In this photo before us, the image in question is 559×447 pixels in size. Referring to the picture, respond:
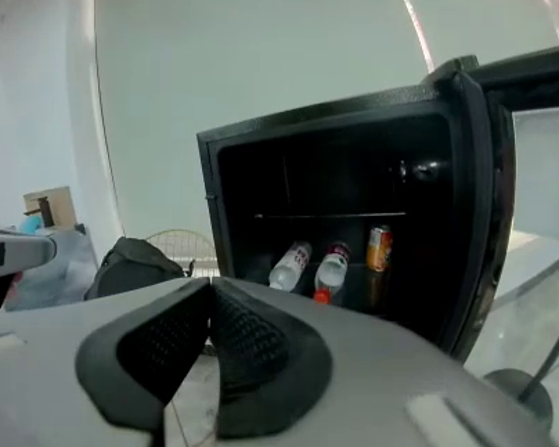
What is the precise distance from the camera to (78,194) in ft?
2.379

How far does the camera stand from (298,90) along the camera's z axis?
79.5 cm

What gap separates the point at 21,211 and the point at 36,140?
0.594 meters

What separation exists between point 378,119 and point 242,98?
0.754 meters

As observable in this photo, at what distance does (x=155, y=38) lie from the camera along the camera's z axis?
0.649 m

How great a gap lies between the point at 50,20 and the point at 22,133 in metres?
0.771

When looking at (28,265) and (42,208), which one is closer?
(28,265)

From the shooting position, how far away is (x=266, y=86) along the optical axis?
0.783m

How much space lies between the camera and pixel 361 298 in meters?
0.487

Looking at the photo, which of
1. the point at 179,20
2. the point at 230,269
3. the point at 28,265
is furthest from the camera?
the point at 179,20

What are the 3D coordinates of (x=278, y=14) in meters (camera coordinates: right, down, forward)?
(0.071, -0.897, 0.660)

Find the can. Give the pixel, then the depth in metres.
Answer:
(378, 248), 0.538 metres

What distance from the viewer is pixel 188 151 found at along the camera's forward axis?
2.874 feet

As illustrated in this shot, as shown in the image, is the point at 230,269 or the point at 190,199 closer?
the point at 230,269

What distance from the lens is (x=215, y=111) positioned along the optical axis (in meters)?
0.813

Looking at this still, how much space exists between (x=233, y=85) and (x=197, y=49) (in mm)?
265

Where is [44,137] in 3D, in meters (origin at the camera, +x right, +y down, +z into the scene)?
(-1.253, -0.411, 0.601)

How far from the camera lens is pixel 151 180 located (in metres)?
0.927
